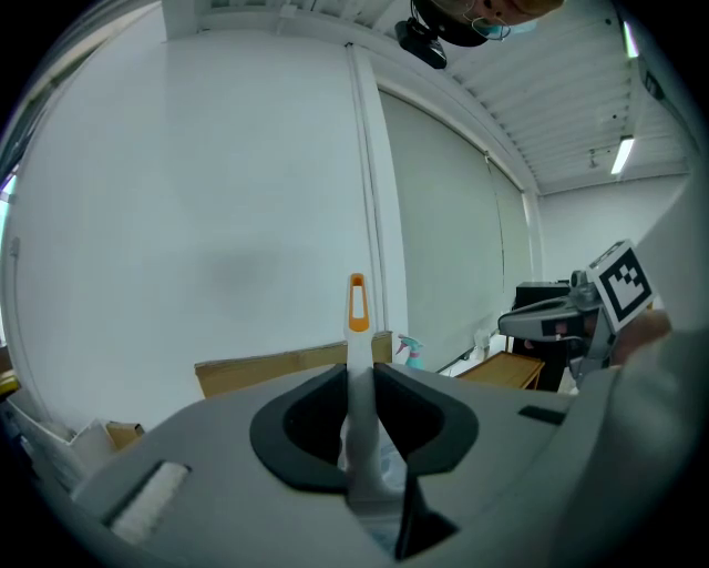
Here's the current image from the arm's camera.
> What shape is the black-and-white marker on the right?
It is square.
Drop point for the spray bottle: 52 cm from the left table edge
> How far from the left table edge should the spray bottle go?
52 cm
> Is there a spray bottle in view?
Yes, there is.
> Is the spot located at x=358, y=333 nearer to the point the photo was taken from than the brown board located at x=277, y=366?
yes
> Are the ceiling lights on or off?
The ceiling lights are on.
